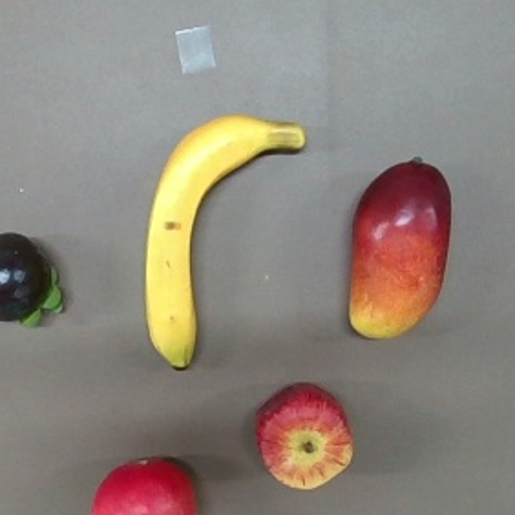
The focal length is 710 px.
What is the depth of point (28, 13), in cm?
50.6
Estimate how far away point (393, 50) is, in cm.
48.7
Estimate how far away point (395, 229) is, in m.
0.45
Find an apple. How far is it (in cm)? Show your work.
Position in the image: (302, 426)
Edge pixels: (286, 386), (319, 485)
Size in the image = √((319 - 286)² + (485 - 386)²) = 104 px
Actual size ≈ 7.1 cm
Depth = focal length · actual size / size in the image = 710 · 7.1 / 104 = 48.5 cm
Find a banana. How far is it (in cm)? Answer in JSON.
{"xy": [225, 143], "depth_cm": 47.7}
